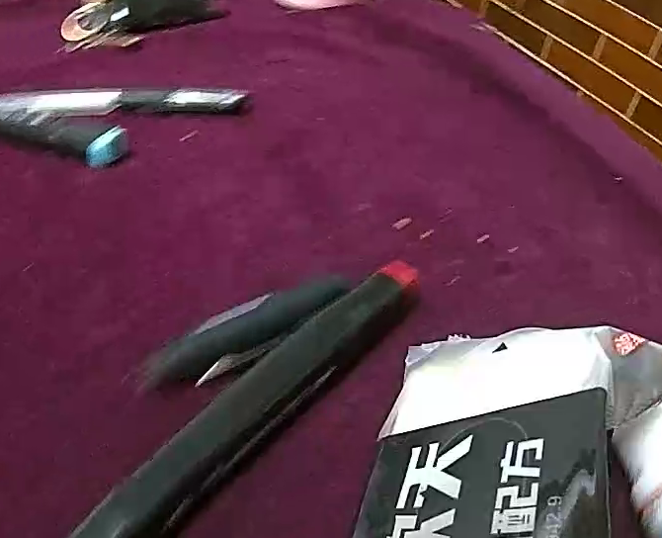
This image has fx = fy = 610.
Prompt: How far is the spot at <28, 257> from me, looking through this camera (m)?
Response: 0.207

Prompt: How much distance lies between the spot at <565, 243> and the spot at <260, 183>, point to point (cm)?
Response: 12.8

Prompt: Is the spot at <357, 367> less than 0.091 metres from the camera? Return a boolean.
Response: false

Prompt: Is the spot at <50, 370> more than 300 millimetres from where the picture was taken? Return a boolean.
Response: false

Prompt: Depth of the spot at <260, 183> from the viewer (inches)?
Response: 9.7

